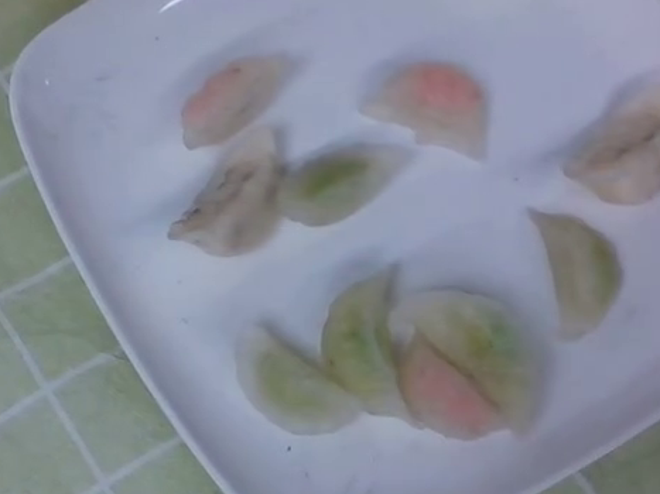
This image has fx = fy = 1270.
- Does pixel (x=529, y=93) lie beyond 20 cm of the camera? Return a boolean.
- true
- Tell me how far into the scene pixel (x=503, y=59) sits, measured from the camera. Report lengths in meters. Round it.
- 0.51 m
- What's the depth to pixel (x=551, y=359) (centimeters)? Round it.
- 47 cm
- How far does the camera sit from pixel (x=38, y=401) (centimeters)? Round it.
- 44 cm
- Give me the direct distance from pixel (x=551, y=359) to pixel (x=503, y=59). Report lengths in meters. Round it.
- 0.12 m
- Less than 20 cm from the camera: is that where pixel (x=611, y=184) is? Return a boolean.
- false
